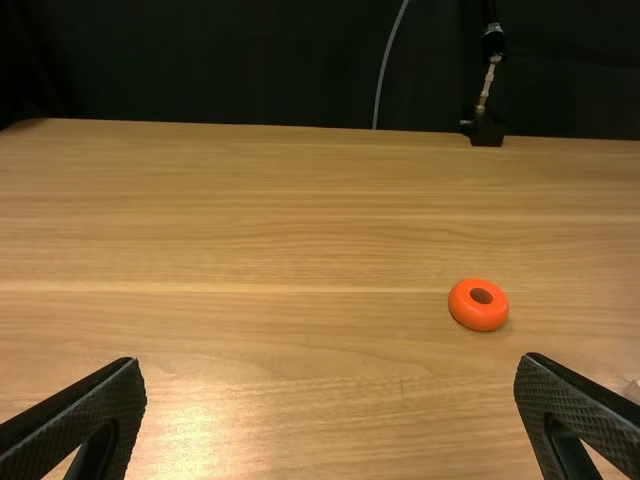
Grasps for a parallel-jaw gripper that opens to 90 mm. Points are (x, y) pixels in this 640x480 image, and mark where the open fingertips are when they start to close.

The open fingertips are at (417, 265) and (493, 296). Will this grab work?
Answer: No

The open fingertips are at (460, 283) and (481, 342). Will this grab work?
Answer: Yes

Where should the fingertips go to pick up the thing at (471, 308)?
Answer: [[434, 294], [519, 330]]

